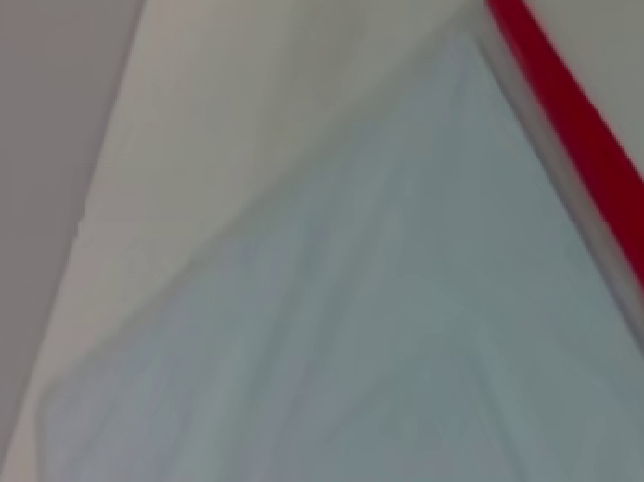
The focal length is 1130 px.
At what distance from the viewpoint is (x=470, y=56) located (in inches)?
14.13

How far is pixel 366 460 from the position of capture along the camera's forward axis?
30.7 centimetres

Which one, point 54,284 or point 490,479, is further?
point 54,284

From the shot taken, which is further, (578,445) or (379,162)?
(379,162)

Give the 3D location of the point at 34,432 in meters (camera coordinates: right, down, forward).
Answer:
(-0.112, 0.076, 0.452)

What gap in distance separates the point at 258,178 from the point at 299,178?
0.03m

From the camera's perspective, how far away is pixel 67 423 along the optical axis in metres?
0.44

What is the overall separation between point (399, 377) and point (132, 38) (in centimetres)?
30.8

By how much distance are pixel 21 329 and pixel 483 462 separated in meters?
0.26

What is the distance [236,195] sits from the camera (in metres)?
0.43

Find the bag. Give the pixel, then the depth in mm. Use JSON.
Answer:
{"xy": [392, 481], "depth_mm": 296}

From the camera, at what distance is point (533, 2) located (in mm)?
346

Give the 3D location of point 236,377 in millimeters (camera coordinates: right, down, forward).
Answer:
(-28, 45, 370)

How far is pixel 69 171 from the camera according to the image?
0.52 m

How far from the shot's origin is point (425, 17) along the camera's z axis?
389 millimetres

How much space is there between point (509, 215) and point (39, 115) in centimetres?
27.1

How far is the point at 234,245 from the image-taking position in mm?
408
